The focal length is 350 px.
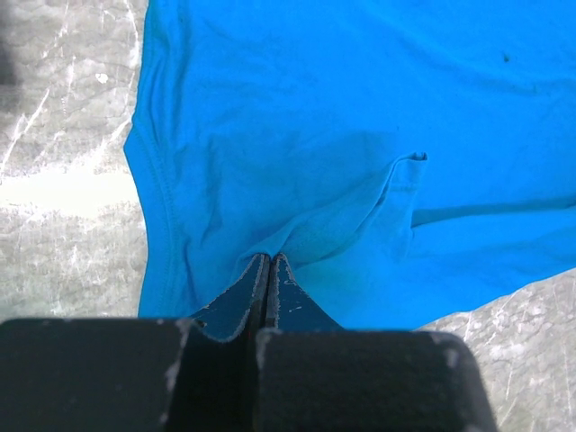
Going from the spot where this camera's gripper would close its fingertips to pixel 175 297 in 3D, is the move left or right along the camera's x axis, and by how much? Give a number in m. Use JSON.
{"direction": "left", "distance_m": 0.075}

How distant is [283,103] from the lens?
0.282 m

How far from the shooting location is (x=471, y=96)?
350 millimetres

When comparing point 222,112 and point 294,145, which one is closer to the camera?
point 222,112

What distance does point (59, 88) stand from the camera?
0.232m

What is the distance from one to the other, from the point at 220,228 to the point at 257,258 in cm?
13.8

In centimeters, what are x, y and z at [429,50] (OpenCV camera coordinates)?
(13.6, -15.9, 33.2)

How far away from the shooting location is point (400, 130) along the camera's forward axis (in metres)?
0.321

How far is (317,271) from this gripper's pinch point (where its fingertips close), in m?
0.130

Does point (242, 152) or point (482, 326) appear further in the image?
point (482, 326)

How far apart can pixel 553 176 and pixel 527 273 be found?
4.63 inches

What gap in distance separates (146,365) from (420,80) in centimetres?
35.8

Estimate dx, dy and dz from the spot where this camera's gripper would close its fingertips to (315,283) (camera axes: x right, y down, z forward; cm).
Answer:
(2.8, 3.3, 12.8)

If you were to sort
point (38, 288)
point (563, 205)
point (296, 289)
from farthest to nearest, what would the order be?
1. point (563, 205)
2. point (38, 288)
3. point (296, 289)

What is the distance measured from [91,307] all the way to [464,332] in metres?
0.336

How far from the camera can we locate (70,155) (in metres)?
0.235

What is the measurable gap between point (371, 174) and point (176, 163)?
0.163 m

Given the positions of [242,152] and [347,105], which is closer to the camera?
[242,152]

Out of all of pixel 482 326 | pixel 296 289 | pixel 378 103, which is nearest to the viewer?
pixel 296 289

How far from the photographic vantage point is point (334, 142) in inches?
11.75

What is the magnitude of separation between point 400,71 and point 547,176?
0.713ft

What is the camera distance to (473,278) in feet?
1.129

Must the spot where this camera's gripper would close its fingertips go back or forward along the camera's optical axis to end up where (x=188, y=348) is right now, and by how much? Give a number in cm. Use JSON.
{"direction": "back", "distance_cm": 11.1}

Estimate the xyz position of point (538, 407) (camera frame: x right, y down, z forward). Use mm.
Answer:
(279, 210, 387)

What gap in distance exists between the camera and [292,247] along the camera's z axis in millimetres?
236

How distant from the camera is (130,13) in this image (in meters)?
0.247

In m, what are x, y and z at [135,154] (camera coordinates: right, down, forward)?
(-0.105, -0.044, 0.243)
